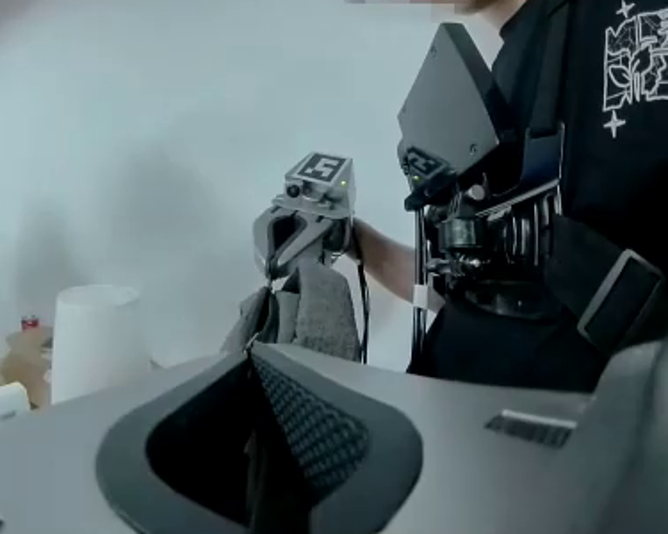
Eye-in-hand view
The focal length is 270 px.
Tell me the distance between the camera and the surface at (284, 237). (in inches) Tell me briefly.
12.6 inches, roughly.

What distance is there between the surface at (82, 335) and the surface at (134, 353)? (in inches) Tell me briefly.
2.7 inches

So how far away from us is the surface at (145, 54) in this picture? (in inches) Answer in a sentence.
That's 19.6 inches.

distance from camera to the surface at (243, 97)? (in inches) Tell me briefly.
Estimated at 22.2 inches.

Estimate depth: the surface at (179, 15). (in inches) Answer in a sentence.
I'd say 19.3 inches.

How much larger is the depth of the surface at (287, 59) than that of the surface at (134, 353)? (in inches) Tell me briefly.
11.2 inches more distance.

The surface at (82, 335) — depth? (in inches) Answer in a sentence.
Its depth is about 9.2 inches.

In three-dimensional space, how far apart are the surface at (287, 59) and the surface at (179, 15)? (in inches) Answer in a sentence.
My estimate is 15.9 inches.

